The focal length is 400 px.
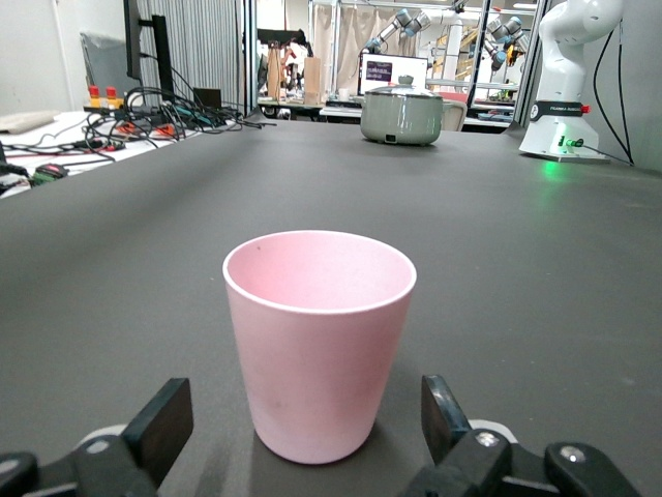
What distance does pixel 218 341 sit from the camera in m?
0.24

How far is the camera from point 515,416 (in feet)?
0.65

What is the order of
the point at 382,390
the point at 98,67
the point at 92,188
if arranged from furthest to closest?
the point at 98,67
the point at 92,188
the point at 382,390

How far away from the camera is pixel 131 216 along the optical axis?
44.6 cm

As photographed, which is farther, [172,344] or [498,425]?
[172,344]

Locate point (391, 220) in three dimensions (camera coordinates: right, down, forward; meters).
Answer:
(0.070, -0.040, 0.491)

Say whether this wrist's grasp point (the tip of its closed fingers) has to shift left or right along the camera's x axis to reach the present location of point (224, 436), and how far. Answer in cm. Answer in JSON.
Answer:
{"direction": "left", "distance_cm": 3.9}

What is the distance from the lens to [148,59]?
1.39 metres

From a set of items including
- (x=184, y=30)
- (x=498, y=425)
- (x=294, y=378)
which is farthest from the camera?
(x=184, y=30)

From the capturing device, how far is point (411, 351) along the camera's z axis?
244 millimetres

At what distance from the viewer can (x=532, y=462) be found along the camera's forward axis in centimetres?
10.5

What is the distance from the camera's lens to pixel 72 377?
0.20m

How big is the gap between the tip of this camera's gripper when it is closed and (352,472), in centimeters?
3.4

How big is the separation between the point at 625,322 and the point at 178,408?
1.010 feet

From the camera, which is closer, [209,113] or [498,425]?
[498,425]

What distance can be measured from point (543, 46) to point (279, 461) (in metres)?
1.28

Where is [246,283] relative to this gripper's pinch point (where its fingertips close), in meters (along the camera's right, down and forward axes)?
(-0.026, -0.050, 0.004)

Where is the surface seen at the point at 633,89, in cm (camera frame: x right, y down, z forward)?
(76.8, -41.9, 102.1)

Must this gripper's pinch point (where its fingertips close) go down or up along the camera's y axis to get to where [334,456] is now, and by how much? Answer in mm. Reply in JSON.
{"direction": "down", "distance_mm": 22}

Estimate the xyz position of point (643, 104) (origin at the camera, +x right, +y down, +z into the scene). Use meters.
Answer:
(0.774, -0.372, 0.995)

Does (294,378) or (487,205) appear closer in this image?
(294,378)

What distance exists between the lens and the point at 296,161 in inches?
32.80

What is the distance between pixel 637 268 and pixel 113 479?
461 mm

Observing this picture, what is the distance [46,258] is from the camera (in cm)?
33.4

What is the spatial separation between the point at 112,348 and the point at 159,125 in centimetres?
109.5

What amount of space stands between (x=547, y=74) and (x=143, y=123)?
1.14m

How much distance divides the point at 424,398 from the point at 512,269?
26.0 centimetres
